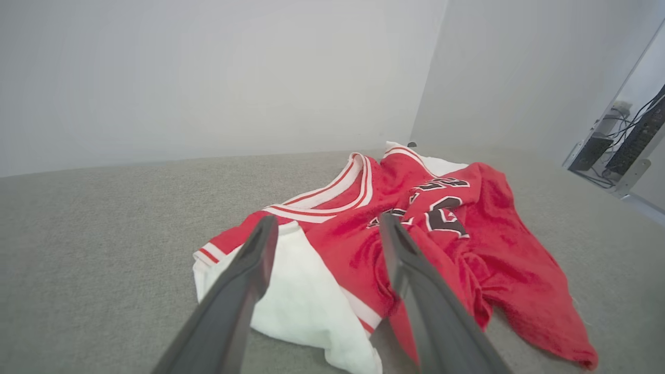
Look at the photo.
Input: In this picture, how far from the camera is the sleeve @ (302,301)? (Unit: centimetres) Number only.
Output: 17.7
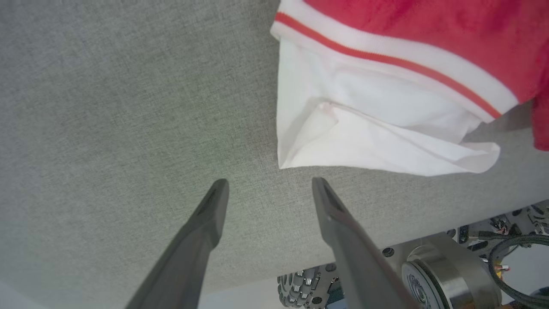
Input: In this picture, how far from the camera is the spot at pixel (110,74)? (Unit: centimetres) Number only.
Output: 12.1
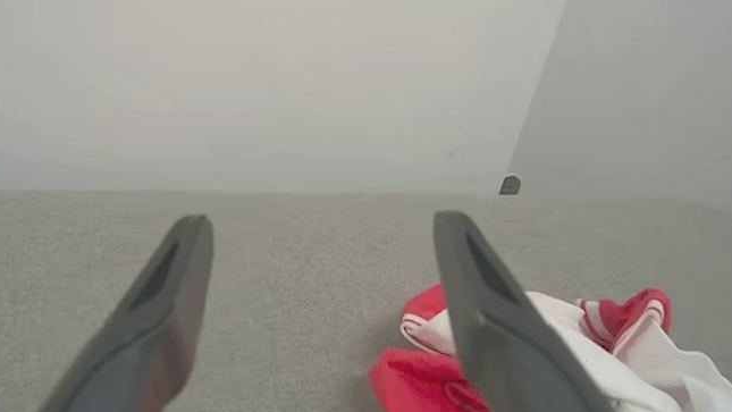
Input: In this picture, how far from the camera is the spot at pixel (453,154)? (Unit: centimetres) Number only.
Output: 79.3
